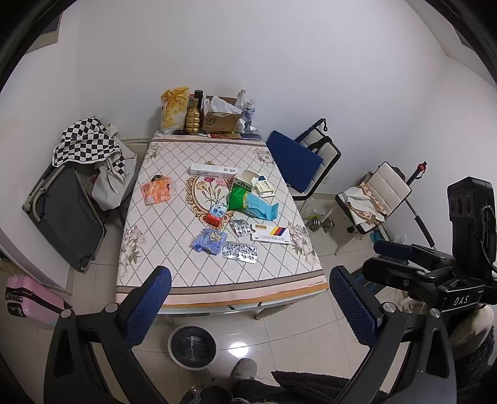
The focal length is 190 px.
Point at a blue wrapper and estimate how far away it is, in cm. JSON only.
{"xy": [208, 241], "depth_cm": 56.8}
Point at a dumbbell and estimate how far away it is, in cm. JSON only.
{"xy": [319, 222], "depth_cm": 177.7}
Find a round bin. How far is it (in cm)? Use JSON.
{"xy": [192, 345], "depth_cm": 83.9}
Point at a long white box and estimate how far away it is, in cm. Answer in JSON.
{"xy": [214, 171], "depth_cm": 79.0}
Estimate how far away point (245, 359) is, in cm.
89.4
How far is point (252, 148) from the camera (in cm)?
104.4
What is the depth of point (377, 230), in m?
1.951
